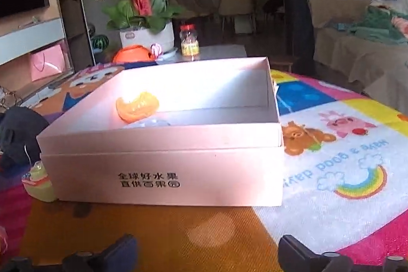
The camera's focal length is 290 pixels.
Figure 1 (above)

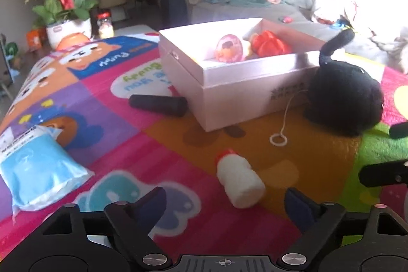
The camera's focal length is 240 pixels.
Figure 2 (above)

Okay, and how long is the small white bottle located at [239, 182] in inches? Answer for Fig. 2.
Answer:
1.7 inches, roughly.
